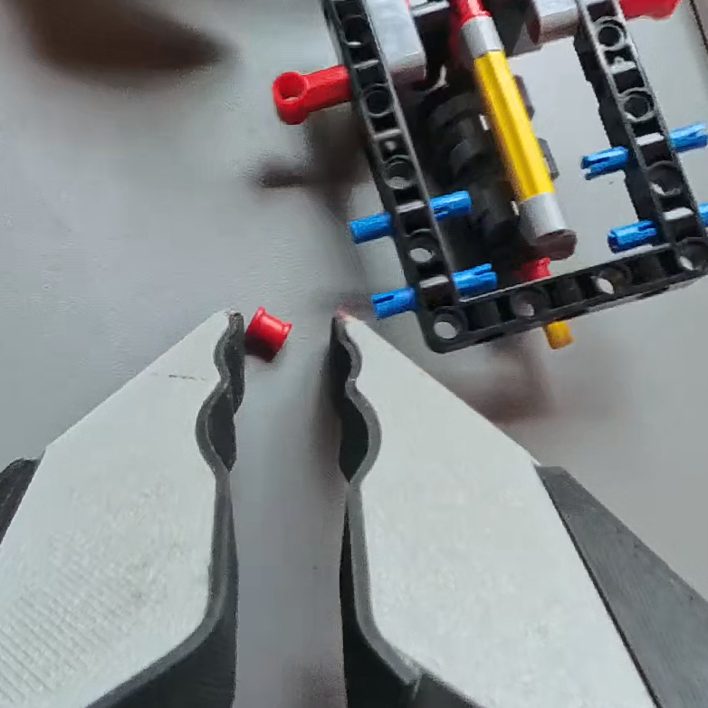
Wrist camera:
Which object has the greater depth, the spot at pixel (608, 420) or the spot at pixel (653, 584)?
The spot at pixel (608, 420)
Check if the spot at pixel (14, 223) is closer to camera than the spot at pixel (573, 345).
Yes
Relative to the camera, is the spot at pixel (358, 556) nearer than the spot at pixel (507, 122)?
Yes
The spot at pixel (573, 345) from the spot at pixel (14, 223), distance?
~126 mm
need distance the spot at pixel (653, 584) to the spot at pixel (102, 509)
~63 mm
What's the depth to the spot at pixel (102, 509)?
~84 mm
The spot at pixel (358, 556) is how far from the spot at pixel (507, 122)?
~99 mm
